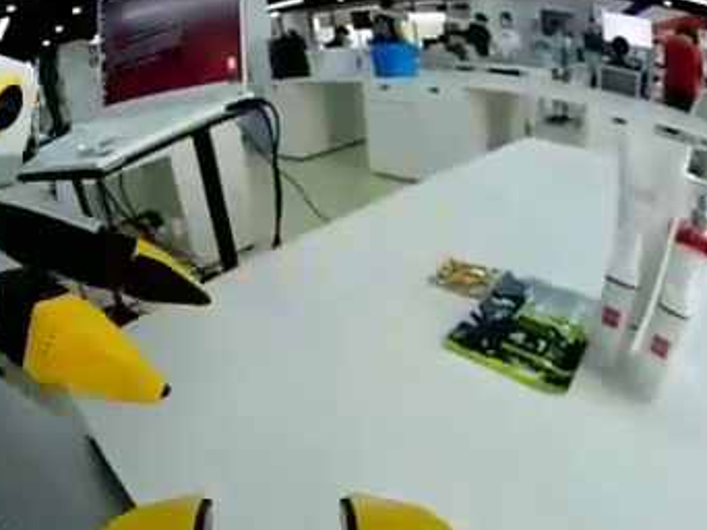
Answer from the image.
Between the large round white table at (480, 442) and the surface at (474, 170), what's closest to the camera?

Should be the large round white table at (480, 442).

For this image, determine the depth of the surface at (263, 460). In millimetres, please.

262 mm or so.

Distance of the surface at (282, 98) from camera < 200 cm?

No.

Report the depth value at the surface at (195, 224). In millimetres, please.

About 1944 mm.

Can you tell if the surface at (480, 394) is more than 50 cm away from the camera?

No.

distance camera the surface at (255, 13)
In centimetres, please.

It's 395.1 cm away.

